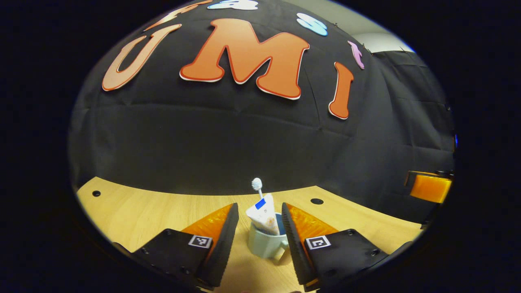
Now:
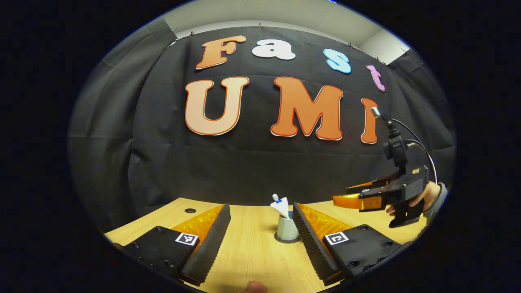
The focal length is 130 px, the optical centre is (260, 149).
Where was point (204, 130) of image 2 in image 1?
[110, 85]
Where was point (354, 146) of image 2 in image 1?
[318, 116]
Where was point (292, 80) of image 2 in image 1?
[237, 21]
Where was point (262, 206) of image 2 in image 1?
[176, 194]
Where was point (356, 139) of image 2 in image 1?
[322, 107]
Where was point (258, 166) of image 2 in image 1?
[158, 131]
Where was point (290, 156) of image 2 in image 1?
[207, 116]
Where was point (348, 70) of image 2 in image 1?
[323, 33]
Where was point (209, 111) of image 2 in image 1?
[124, 64]
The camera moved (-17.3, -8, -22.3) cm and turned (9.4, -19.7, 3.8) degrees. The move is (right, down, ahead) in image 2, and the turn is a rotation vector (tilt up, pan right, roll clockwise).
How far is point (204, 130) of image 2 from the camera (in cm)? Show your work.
Same point in image 1: (110, 85)
Lens distortion: too large to triangulate
Estimated depth ≈ 54.4 cm
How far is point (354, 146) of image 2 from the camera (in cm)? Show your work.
Same point in image 1: (318, 116)
Lens distortion: too large to triangulate
Estimated depth ≈ 60.9 cm
